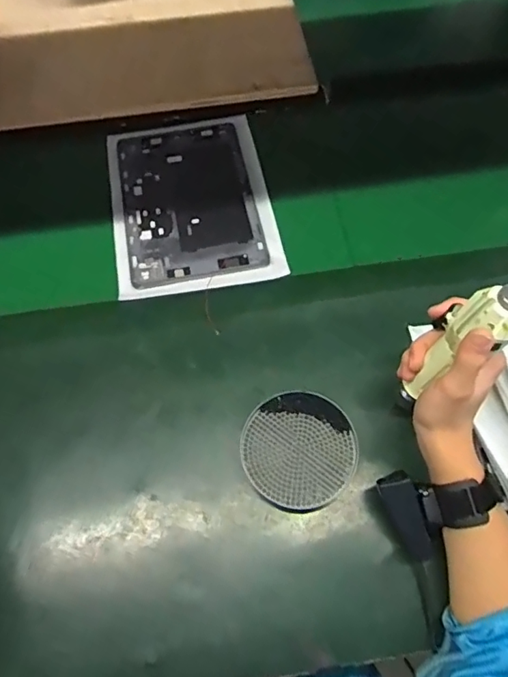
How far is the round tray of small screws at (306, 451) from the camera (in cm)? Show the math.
Edge pixels: (299, 391), (299, 512)
Actual size ≈ 12.3 cm
Size in pixels = 512 - 391 = 121 px
Focal length ≈ 510 px
Distance from the camera = focal length * actual size / size in pixels = 510 * 12.3 / 121 = 51.8 cm
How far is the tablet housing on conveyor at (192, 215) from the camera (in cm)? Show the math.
Edge pixels: (176, 129), (201, 277)
Actual size ≈ 19.8 cm
Size in pixels = sqrt((201 - 176)^2 + (277 - 129)^2) = 150 px
Distance from the camera = focal length * actual size / size in pixels = 510 * 19.8 / 150 = 67.3 cm
